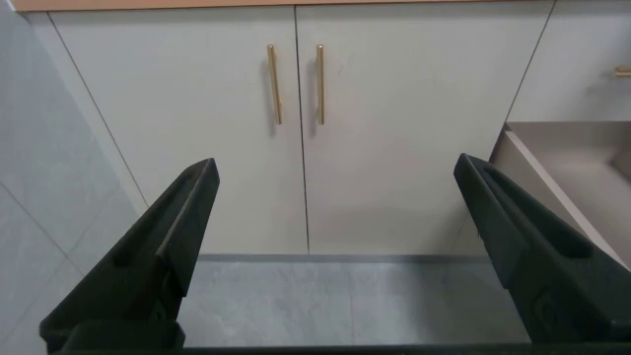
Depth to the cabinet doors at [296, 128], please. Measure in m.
The camera is 0.637 m from the cabinet doors at [296, 128].
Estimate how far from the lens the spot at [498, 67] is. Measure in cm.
54.8 cm, roughly.
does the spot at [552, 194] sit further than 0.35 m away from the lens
yes
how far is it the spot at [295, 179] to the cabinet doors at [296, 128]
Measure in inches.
Estimated: 5.4 in.
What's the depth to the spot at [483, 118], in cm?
Close to 61.5 cm.
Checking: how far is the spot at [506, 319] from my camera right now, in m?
That's 0.877 m.
